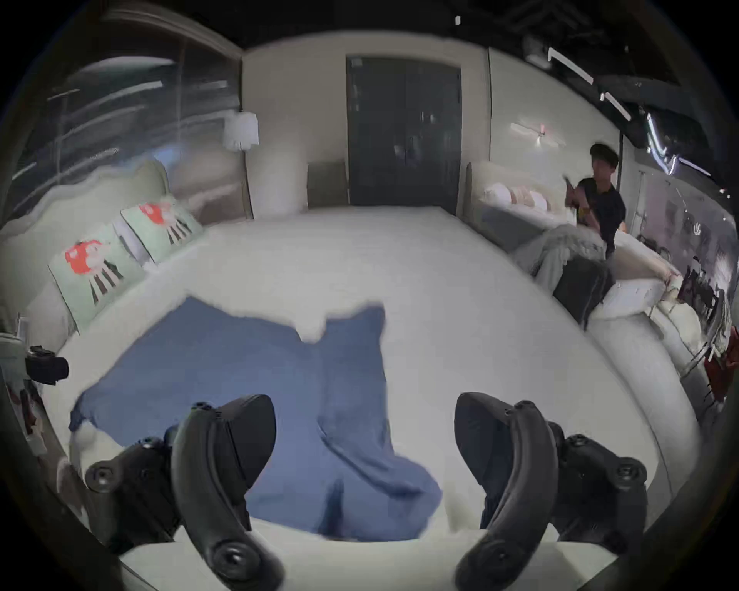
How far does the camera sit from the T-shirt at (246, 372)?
0.28 m

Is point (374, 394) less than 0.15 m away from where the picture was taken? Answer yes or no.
no

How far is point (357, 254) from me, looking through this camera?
0.65 m

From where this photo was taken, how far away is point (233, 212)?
2.15 m

